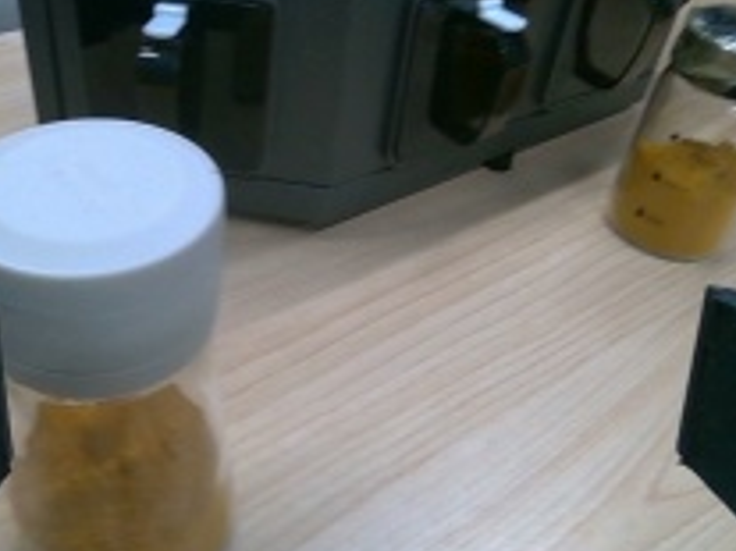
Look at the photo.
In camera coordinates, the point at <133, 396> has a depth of 170 millimeters.
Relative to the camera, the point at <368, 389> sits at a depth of 316 millimeters.
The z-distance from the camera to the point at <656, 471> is 305 millimeters.
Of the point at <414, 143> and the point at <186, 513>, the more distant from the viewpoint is the point at <414, 143>.
